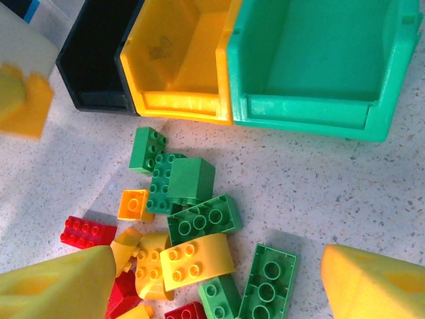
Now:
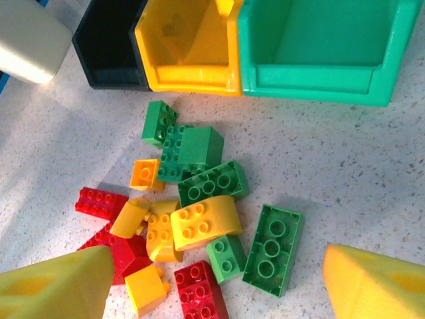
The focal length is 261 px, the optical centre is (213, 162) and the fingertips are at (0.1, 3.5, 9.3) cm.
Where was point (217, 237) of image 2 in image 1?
[209, 279]
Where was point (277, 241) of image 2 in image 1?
[272, 284]
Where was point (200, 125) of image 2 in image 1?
[190, 152]
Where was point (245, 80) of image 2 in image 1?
[236, 109]
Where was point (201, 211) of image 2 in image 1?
[192, 252]
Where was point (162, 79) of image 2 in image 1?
[150, 105]
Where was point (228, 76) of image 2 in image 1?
[218, 104]
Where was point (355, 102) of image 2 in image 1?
[351, 137]
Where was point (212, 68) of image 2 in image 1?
[201, 96]
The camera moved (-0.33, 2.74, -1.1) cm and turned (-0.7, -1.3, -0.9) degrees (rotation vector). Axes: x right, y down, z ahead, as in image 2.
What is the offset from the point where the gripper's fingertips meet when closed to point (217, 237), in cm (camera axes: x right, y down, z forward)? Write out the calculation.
Match in image 1: (209, 279)
Lens distortion: small
Without the rotation = (209, 279) rotated by (0.7, 1.3, 0.9) degrees = (213, 275)
Shift in y = 275 − 237 = 38 px
Pixels from centre = 275 − 162 = 113 px
Depth = (focal length × move down − pixels from centre × move ahead) ÷ shift = (261 × 2.74 − 113 × (-1.1)) ÷ 38 = (715.14 − (-124.3)) ÷ 38 = 839.44 ÷ 38 = 22.1 cm
Right of the camera = (x − centre x) × depth ÷ focal length = (217 − 213) × 22.1 ÷ 261 = 0.3 cm
Down from the camera = (y − centre y) × depth ÷ focal length = (237 − 162) × 22.1 ÷ 261 = 6.4 cm
From the fingertips = (right, down, depth) − fingertips = (0.3, 6.4, 22.1) − (0.1, 3.5, 9.3) = (0.2, 2.9, 12.8) cm
Between the fingers? no
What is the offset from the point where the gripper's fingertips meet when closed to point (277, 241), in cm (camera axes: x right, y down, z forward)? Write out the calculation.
Match in image 1: (272, 284)
Lens distortion: small
Without the rotation = (272, 284) rotated by (0.7, 1.3, 0.9) degrees = (276, 282)
Shift in y = 282 − 241 = 41 px
Pixels from centre = 282 − 162 = 120 px
Depth = (focal length × move down − pixels from centre × move ahead) ÷ shift = (261 × 2.74 − 120 × (-1.1)) ÷ 41 = (715.14 − (-132)) ÷ 41 = 847.14 ÷ 41 = 20.7 cm
Right of the camera = (x − centre x) × depth ÷ focal length = (277 − 213) × 20.7 ÷ 261 = 5.1 cm
Down from the camera = (y − centre y) × depth ÷ focal length = (241 − 162) × 20.7 ÷ 261 = 6.3 cm
From the fingertips = (right, down, depth) − fingertips = (5.1, 6.3, 20.7) − (0.1, 3.5, 9.3) = (5.0, 2.8, 11.4) cm
Between the fingers? no
